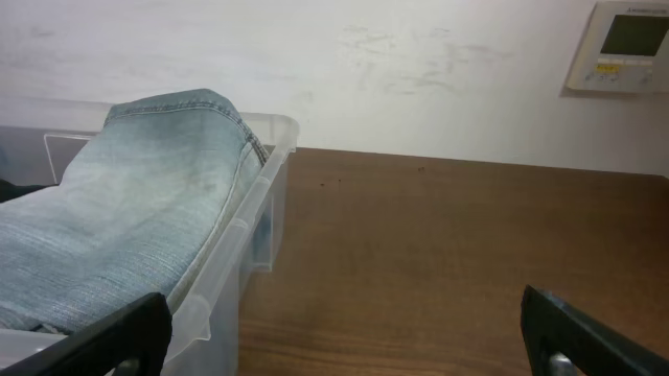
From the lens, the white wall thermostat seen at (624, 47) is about 50.1 centimeters away.
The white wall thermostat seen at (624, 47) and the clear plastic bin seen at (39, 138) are 79.2 centimeters apart.
